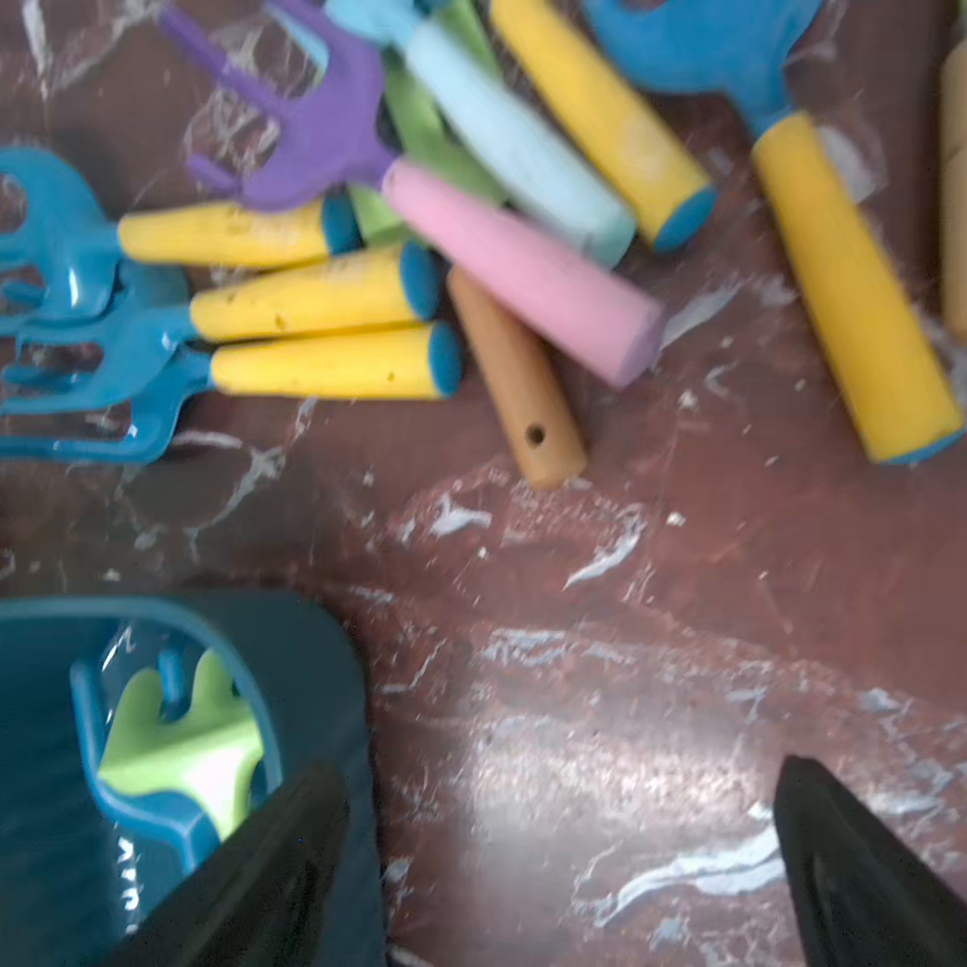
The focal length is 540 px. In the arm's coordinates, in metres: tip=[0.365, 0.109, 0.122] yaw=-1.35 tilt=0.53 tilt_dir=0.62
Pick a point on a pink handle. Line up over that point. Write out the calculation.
Pink handle: pixel (525, 268)
Spot straight below the gripper: (623, 627)
Gap right in the picture ≈ -0.026 m
Gap up in the picture ≈ 0.109 m
Picture right, in the arm's axes = (cos(yaw), sin(yaw)) = (cos(-1.35), sin(-1.35)) = (0.219, -0.976)
Picture up, in the arm's axes = (-sin(yaw), cos(yaw)) = (0.976, 0.219)
Move = gap right · picture right + gap up · picture up = -0.026 · (0.219, -0.976) + 0.109 · (0.976, 0.219) = (0.101, 0.049) m
Target = tip + move = (0.365, 0.109) + (0.101, 0.049) = (0.466, 0.158) m
Distance to move = √(0.101² + 0.049²) = 0.112 m
Lined up to begin with (within 0.02 m)? 0.112 ≥ 0.02, so no
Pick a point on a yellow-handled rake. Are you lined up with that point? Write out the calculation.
Yellow-handled rake: pixel (854, 309)
Spot straight below the gripper: (623, 627)
Gap right in the picture ≈ 0.070 m
Gap up in the picture ≈ 0.098 m
Picture right, in the arm's axes = (cos(yaw), sin(yaw)) = (cos(-1.35), sin(-1.35)) = (0.219, -0.976)
Picture up, in the arm's axes = (-sin(yaw), cos(yaw)) = (0.976, 0.219)
Move = gap right · picture right + gap up · picture up = 0.070 · (0.219, -0.976) + 0.098 · (0.976, 0.219) = (0.111, -0.047) m
Target = tip + move = (0.365, 0.109) + (0.111, -0.047) = (0.476, 0.062) m
Distance to move = √(0.111² + (-0.047)²) = 0.121 m
Lined up (within 0.02 m)? 0.121 ≥ 0.02, so no
